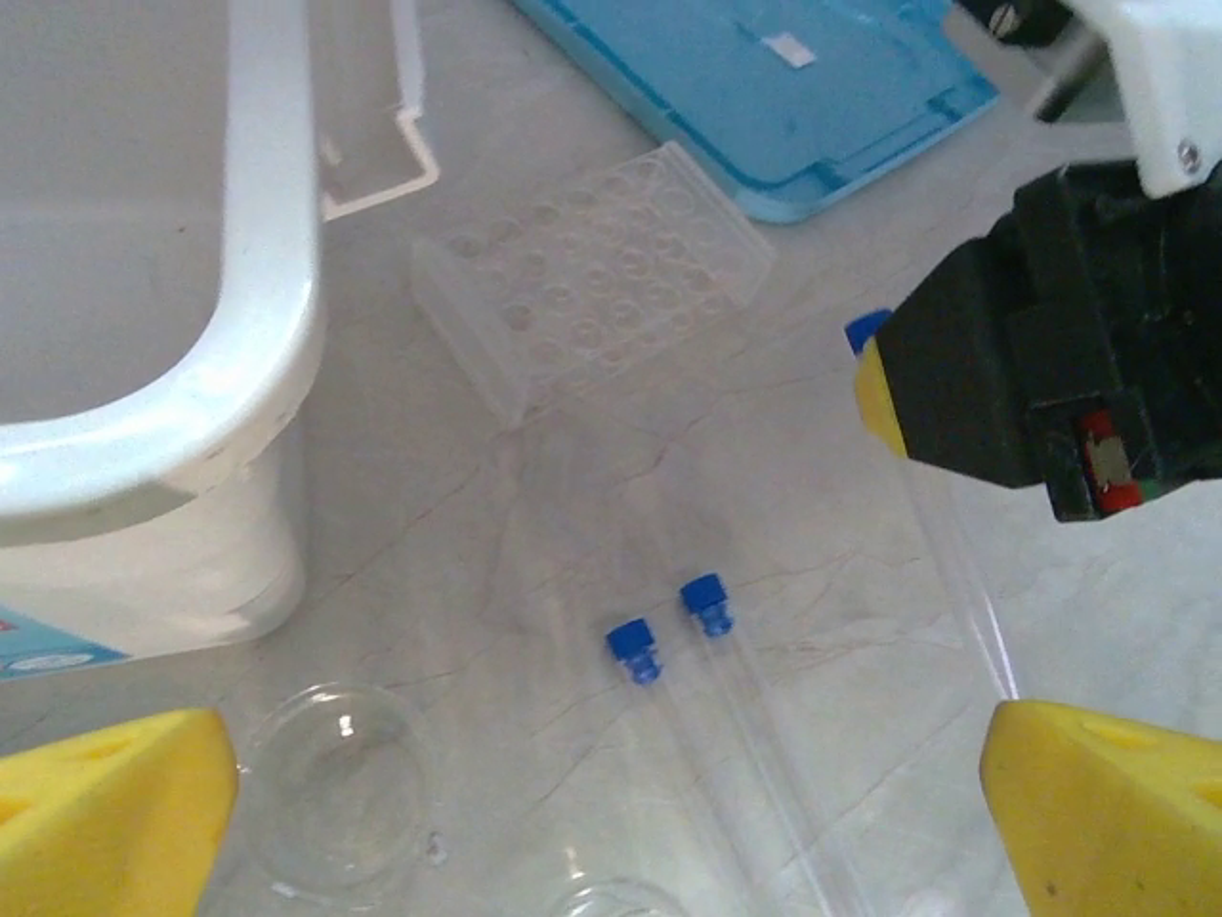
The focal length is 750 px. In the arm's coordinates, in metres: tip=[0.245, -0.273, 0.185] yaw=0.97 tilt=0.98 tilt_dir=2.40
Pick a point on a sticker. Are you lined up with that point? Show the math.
Sticker: at (35, 648)
Going straight down, the gripper lands at: (491, 825)
Error right in the picture ≈ -0.121 m
Error up in the picture ≈ 0.036 m
Picture right, in the arm's axes = (cos(yaw), sin(yaw)) = (cos(0.97), sin(0.97)) = (0.565, 0.825)
Picture up, in the arm's axes = (-sin(yaw), cos(yaw)) = (-0.825, 0.565)
Move = error right · picture right + error up · picture up = -0.121 · (0.565, 0.825) + 0.036 · (-0.825, 0.565) = (-0.098, -0.079) m
Goal = tip + move = (0.245, -0.273) + (-0.098, -0.079) = (0.147, -0.352) m
Length of the move = √((-0.098)² + (-0.079)²) = 0.126 m
Lined up (within 0.02 m)? 0.126 ≥ 0.02, so no
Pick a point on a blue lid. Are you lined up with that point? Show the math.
Blue lid: at (795, 100)
Going straight down, the gripper lands at: (491, 825)
Error right in the picture ≈ 0.140 m
Error up in the picture ≈ 0.362 m
Picture right, in the arm's axes = (cos(yaw), sin(yaw)) = (cos(0.97), sin(0.97)) = (0.565, 0.825)
Picture up, in the arm's axes = (-sin(yaw), cos(yaw)) = (-0.825, 0.565)
Move = error right · picture right + error up · picture up = 0.140 · (0.565, 0.825) + 0.362 · (-0.825, 0.565) = (-0.220, 0.320) m
Goal = tip + move = (0.245, -0.273) + (-0.220, 0.320) = (0.025, 0.047) m
Length of the move = √((-0.220)² + 0.320²) = 0.388 m
Lined up (within 0.02 m)? 0.388 ≥ 0.02, so no
